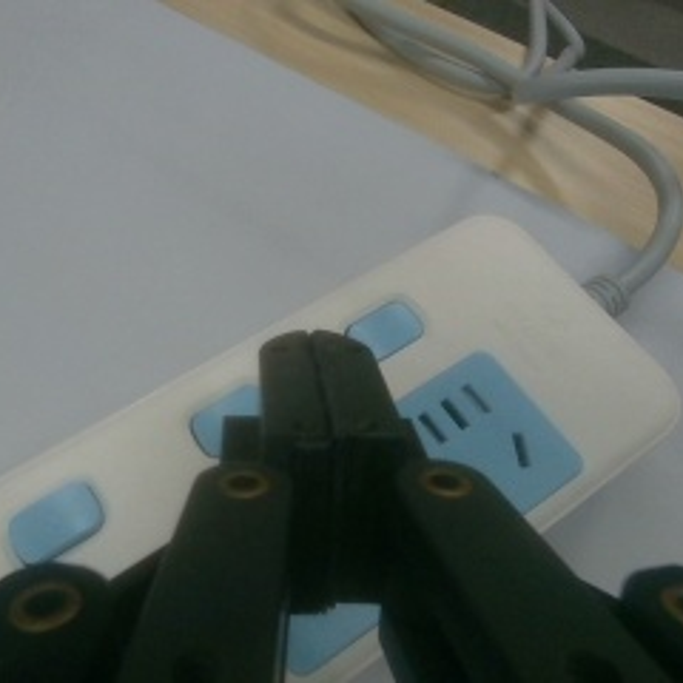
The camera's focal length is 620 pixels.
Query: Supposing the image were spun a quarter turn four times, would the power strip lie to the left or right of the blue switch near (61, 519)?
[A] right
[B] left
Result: A
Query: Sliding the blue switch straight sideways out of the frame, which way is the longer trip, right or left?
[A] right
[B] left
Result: A
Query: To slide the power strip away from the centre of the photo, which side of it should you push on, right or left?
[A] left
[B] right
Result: A
